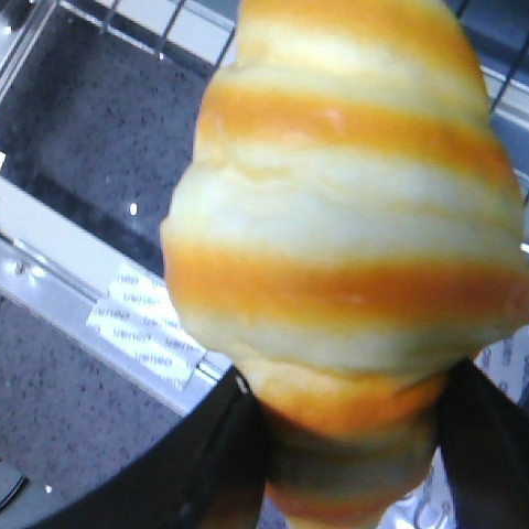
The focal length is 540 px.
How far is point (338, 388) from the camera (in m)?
0.084
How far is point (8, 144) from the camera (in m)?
0.280
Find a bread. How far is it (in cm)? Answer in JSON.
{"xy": [341, 228], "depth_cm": 7.8}
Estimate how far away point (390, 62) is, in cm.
8.5
